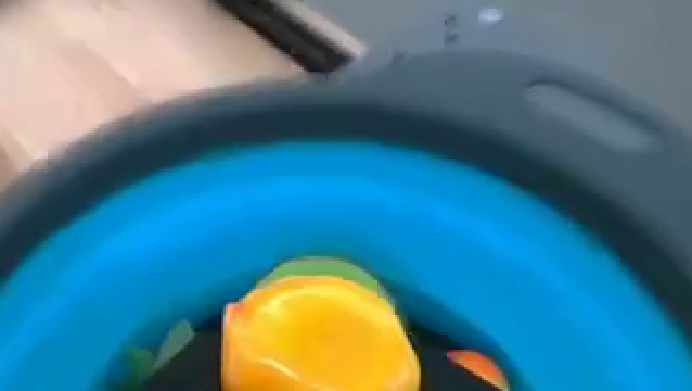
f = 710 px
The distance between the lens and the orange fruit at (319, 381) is 0.089 m.
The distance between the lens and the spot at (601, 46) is 1.784 m.
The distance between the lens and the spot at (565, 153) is 0.186 m.
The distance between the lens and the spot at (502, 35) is 0.329 m.
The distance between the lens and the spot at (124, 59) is 0.506 m.
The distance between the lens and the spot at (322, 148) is 0.204 m.
